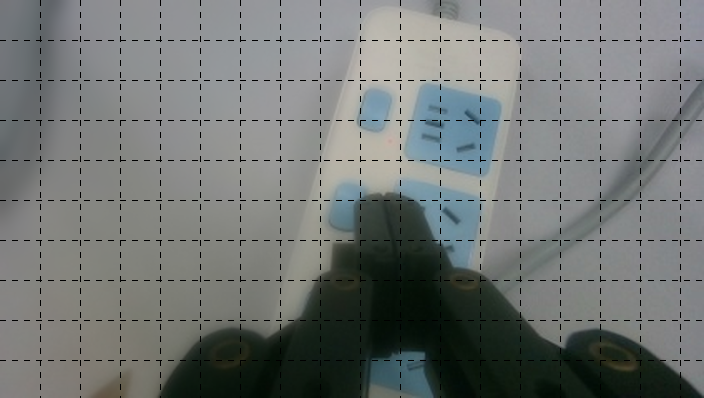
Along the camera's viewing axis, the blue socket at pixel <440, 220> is 0.140 m out.
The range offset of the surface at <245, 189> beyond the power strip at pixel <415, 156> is 0.028 m.
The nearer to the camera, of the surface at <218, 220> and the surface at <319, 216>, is the surface at <319, 216>.
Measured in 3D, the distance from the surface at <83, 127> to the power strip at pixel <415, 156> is 0.165 m.
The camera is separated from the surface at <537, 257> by 0.161 m.
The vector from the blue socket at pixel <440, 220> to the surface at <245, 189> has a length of 0.092 m.
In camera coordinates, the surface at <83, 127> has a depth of 0.180 m.
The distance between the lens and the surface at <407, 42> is 0.156 m.
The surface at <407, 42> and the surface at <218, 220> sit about 0.118 m from each other.
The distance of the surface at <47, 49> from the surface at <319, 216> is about 0.177 m.
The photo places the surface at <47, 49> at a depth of 0.189 m.
